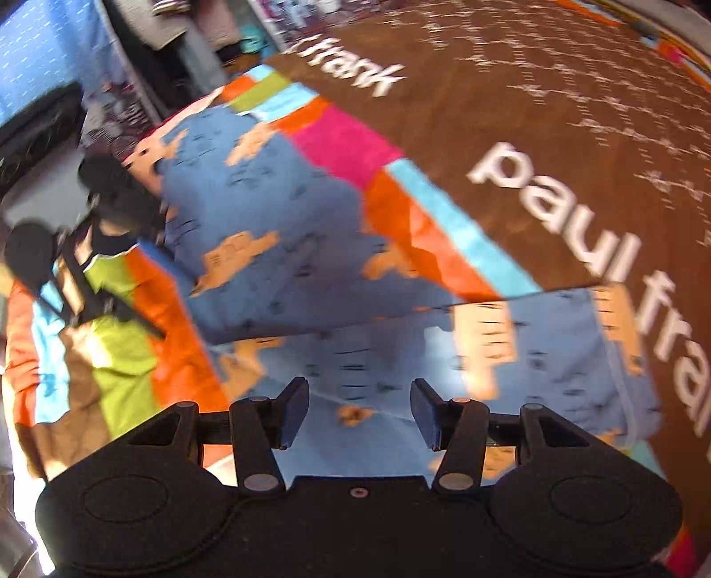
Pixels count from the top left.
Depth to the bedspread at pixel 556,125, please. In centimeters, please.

About 30 centimeters

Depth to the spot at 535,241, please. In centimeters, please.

About 25 centimeters

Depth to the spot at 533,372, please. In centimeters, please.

About 21 centimeters

